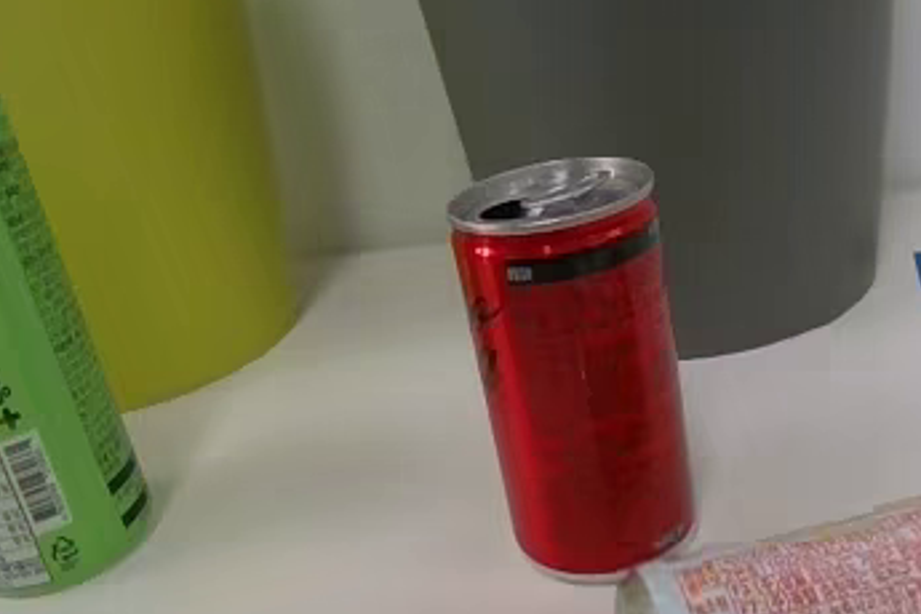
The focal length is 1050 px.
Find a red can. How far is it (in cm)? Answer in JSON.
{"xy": [567, 297], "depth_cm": 25.0}
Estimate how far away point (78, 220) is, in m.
0.410
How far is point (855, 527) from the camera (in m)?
0.204
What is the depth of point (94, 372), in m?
0.332
